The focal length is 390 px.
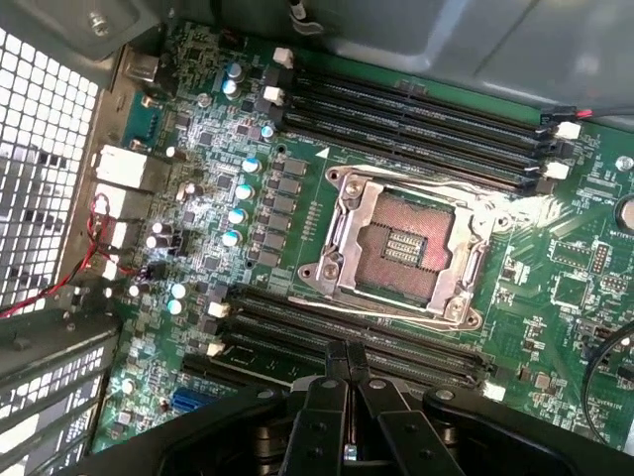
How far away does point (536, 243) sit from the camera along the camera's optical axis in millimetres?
206

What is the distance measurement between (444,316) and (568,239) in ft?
0.26

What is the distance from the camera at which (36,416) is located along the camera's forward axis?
17.4 cm

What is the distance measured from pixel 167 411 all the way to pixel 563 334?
0.22 meters

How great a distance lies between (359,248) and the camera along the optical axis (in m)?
0.20

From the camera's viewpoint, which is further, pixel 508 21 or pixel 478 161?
pixel 478 161

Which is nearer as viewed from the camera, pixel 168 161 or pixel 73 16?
pixel 73 16

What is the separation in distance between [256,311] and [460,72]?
6.42 inches

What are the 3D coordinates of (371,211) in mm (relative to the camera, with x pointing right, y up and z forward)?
(29, 16, 203)

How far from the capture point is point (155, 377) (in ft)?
0.74

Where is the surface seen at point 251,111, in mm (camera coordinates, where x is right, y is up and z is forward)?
(-36, 73, 217)

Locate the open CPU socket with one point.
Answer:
[401, 249]

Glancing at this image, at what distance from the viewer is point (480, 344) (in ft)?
0.69

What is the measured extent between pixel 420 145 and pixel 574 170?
82 millimetres

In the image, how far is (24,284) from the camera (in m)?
0.17

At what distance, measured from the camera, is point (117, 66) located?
0.625 ft

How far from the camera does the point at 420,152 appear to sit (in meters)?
0.21

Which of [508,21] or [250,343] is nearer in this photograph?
[508,21]
